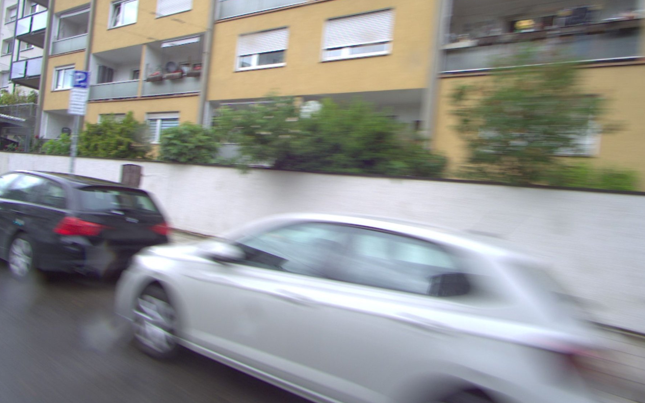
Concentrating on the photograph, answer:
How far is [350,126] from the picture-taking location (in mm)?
7937

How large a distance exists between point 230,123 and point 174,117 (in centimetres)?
951

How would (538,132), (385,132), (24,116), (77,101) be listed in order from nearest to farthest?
(538,132) → (385,132) → (77,101) → (24,116)

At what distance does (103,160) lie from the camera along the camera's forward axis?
39.8ft

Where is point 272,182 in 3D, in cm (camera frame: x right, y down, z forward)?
(-122, -45, 864)

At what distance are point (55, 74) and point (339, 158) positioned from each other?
21.8 m

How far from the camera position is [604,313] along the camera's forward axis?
17.7 ft

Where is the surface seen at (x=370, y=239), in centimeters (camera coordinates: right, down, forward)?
(34, 26, 253)

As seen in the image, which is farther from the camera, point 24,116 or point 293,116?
point 24,116

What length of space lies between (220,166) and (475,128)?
20.8 feet

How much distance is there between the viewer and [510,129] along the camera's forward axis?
18.5 feet

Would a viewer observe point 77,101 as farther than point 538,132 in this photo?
Yes

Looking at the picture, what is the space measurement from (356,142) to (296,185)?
1737mm

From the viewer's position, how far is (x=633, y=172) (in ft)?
24.2

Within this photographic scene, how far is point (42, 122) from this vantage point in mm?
21348

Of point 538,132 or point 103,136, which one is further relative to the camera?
point 103,136

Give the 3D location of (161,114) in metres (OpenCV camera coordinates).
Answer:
(-7.21, -3.74, 16.00)

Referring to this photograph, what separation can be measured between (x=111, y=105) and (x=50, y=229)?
16.1 metres

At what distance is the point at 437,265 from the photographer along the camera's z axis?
3270 millimetres

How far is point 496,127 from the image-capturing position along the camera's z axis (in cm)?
561

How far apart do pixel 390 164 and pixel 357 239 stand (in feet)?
17.8

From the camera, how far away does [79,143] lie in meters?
13.1

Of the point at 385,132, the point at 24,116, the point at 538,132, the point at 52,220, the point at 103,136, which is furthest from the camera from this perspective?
the point at 24,116
